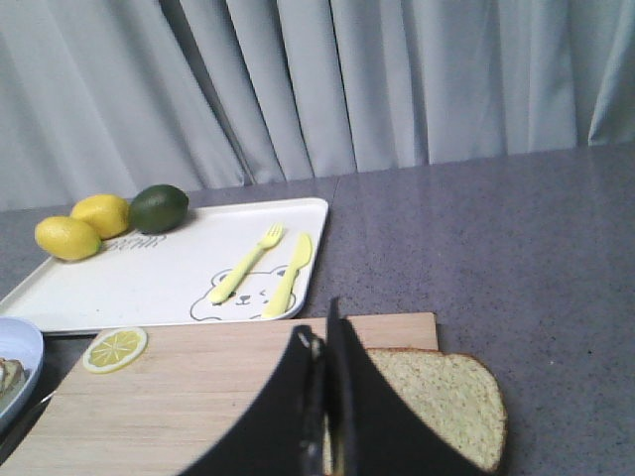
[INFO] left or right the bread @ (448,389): right
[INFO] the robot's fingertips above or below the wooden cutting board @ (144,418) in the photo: above
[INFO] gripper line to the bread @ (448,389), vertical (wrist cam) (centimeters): 15.1 down
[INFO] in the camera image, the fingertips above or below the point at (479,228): below
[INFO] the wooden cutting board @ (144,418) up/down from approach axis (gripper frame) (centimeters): 20.5 down
